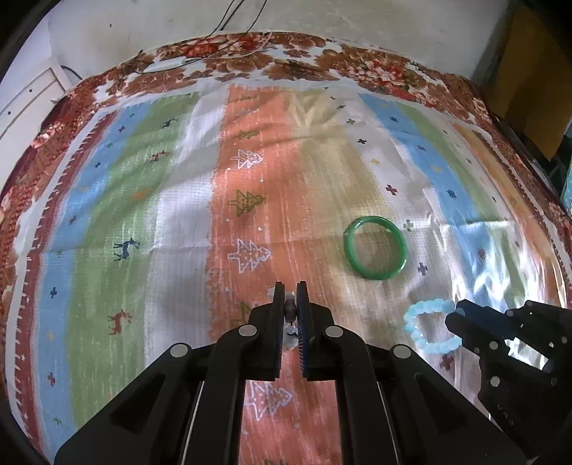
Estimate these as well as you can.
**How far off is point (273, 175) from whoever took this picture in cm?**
27.0 cm

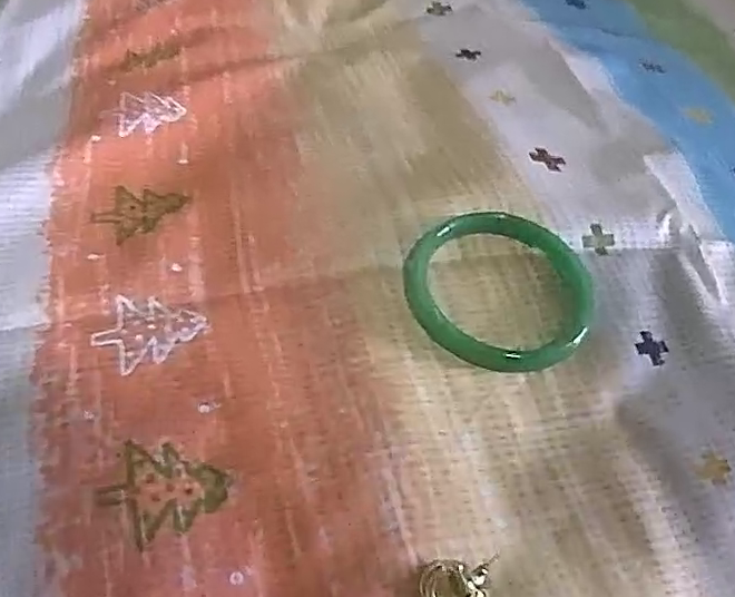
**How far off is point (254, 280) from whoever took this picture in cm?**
26.1 cm

